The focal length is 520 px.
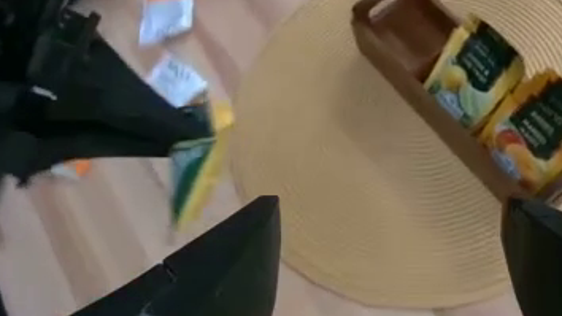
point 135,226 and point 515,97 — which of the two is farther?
point 135,226

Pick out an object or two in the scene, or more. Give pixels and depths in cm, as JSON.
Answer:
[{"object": "brown compartment tray", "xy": [442, 119], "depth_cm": 43.1}]

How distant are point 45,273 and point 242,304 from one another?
518 mm

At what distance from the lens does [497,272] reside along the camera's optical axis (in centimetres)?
40.5

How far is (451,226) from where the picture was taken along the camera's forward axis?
0.431 metres

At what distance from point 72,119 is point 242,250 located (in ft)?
0.591

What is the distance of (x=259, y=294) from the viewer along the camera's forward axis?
89mm

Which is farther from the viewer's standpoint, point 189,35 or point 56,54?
point 189,35

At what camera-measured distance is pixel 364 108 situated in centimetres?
49.8

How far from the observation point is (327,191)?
1.569ft

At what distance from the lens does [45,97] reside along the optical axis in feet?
0.746

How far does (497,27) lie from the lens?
484mm

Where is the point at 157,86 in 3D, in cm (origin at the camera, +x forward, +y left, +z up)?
(58.2, 13.1, 7.8)

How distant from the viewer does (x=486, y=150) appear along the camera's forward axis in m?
0.403

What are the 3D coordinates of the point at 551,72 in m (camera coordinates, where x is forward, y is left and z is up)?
(0.372, -0.209, 0.066)

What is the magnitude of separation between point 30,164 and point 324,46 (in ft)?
1.164

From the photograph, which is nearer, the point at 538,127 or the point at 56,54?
the point at 56,54

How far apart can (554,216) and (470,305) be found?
34.8cm
